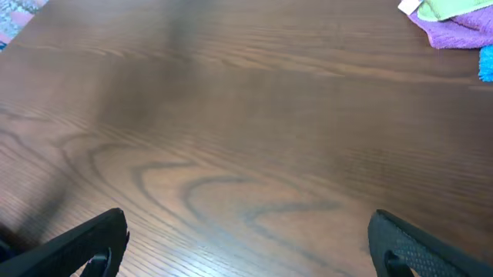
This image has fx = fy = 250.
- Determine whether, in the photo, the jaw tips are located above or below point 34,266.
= above
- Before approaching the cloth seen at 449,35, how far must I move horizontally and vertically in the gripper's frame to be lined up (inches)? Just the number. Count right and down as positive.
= 10.2, -2.3
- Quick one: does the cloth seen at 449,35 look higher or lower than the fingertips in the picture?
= higher
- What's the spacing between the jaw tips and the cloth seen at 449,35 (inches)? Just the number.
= 15.0
